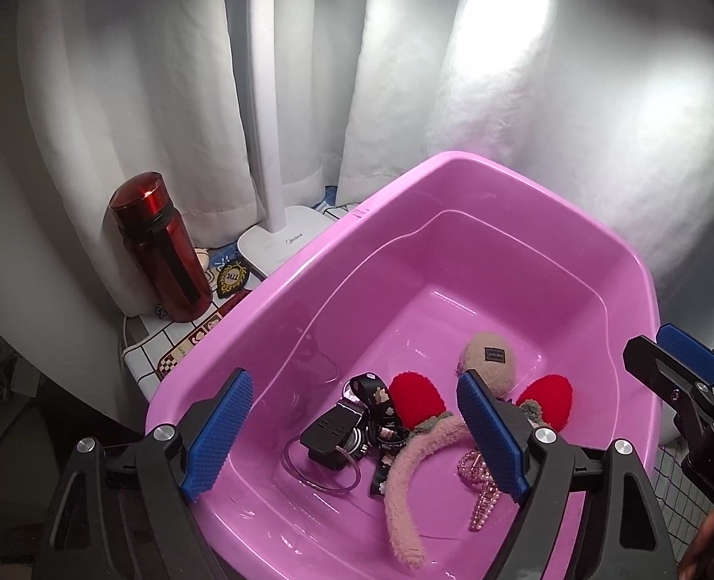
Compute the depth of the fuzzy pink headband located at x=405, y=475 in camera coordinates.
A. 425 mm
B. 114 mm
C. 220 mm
C
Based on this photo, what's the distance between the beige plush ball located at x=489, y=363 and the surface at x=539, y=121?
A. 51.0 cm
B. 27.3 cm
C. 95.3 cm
B
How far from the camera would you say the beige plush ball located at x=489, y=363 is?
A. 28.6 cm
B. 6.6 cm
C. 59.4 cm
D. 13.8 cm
A
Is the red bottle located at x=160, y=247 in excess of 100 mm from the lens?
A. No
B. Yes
B
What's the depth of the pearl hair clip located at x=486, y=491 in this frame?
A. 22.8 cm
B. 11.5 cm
A
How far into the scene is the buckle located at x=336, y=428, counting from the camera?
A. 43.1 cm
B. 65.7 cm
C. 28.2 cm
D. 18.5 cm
D
